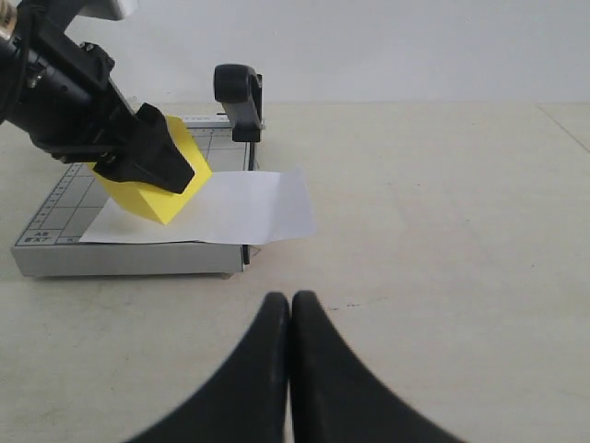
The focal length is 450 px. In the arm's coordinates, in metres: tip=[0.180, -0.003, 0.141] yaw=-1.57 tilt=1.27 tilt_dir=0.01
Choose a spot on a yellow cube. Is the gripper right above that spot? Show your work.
Yellow cube: pixel (153, 198)
Going straight down, the gripper lands: below the picture
Gap right in the picture ≈ -0.103 m
Gap up in the picture ≈ 0.202 m
Picture right, in the arm's axes = (cos(yaw), sin(yaw)) = (cos(-1.57), sin(-1.57)) = (0.001, -1.000)
Picture up, in the arm's axes = (-sin(yaw), cos(yaw)) = (1.000, 0.001)
Move = gap right × picture right + gap up × picture up = -0.103 × (0.001, -1.000) + 0.202 × (1.000, 0.001) = (0.202, 0.103) m
New position = tip + move = (0.180, -0.003) + (0.202, 0.103) = (0.382, 0.100) m
Length of the move = √(0.202² + 0.103²) = 0.227 m
Lined up (within 0.02 m)? 0.227 ≥ 0.02, so no
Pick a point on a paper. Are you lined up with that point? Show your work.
Paper: pixel (263, 208)
Going straight down, the gripper lands: below the picture
Gap right in the picture ≈ -0.023 m
Gap up in the picture ≈ 0.238 m
Picture right, in the arm's axes = (cos(yaw), sin(yaw)) = (cos(-1.57), sin(-1.57)) = (0.001, -1.000)
Picture up, in the arm's axes = (-sin(yaw), cos(yaw)) = (1.000, 0.001)
Move = gap right × picture right + gap up × picture up = -0.023 × (0.001, -1.000) + 0.238 × (1.000, 0.001) = (0.238, 0.023) m
New position = tip + move = (0.180, -0.003) + (0.238, 0.023) = (0.418, 0.020) m
Length of the move = √(0.238² + 0.023²) = 0.239 m
Lined up (within 0.02 m)? 0.239 ≥ 0.02, so no
